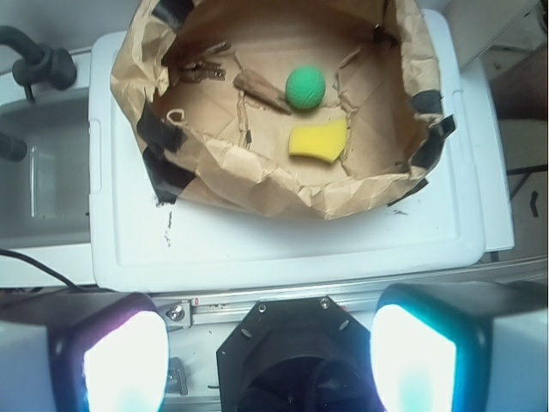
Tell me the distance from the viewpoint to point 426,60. about 195 mm
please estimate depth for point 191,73 about 305 mm
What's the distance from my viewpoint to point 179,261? about 318 mm
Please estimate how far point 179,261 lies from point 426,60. about 296 mm
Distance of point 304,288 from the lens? about 315 mm
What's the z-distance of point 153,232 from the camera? about 323 mm
